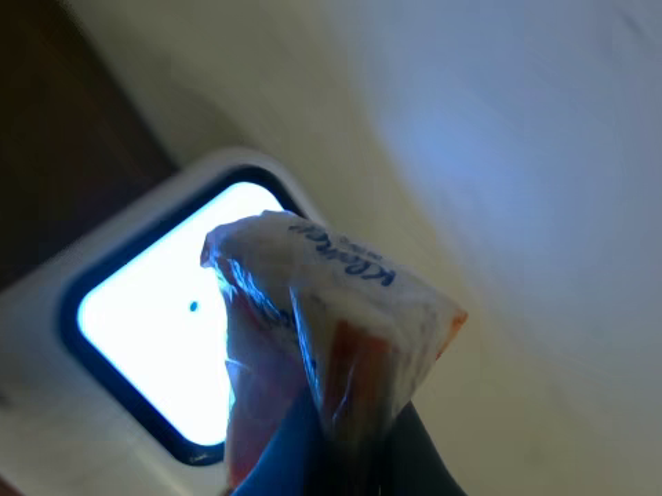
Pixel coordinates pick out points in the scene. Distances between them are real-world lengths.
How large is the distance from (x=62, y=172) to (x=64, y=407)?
121mm

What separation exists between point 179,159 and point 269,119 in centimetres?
6.9

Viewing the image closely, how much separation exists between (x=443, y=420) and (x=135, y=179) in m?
0.21

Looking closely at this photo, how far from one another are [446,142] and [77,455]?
0.531ft

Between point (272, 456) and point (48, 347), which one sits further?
point (48, 347)

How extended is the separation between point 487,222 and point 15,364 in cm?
16.7

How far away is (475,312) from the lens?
0.21 meters

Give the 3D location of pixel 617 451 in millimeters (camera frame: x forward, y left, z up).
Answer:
(207, -136, -97)

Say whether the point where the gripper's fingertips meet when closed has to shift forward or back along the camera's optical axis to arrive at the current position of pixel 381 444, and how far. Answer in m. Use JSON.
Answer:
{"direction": "back", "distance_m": 0.025}

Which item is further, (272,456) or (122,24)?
(122,24)

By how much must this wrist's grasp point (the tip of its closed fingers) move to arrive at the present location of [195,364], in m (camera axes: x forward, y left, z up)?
(0.049, 0.046, -0.003)

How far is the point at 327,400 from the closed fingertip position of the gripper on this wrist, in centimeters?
2.1

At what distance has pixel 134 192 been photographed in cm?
22.5

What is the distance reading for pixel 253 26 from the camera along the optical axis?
18.9 centimetres

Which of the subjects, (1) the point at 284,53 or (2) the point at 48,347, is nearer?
(2) the point at 48,347

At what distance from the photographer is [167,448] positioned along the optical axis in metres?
0.13

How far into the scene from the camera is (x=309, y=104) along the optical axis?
7.64 inches

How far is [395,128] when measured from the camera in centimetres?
18.1

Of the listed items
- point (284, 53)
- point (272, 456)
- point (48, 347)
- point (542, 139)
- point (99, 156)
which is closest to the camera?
point (272, 456)

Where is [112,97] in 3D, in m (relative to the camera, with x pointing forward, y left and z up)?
(0.232, 0.112, 0.078)

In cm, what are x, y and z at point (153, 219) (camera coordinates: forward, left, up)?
(14.5, 5.7, 0.9)

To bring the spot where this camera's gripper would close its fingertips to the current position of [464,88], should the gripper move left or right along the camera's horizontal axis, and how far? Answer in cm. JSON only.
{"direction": "right", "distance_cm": 4.6}

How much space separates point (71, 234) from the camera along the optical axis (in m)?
0.20

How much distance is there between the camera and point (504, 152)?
166 millimetres

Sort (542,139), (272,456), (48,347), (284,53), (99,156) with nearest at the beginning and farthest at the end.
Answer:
(272,456) < (48,347) < (542,139) < (284,53) < (99,156)

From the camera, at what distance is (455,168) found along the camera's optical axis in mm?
178

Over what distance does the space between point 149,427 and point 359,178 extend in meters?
0.13
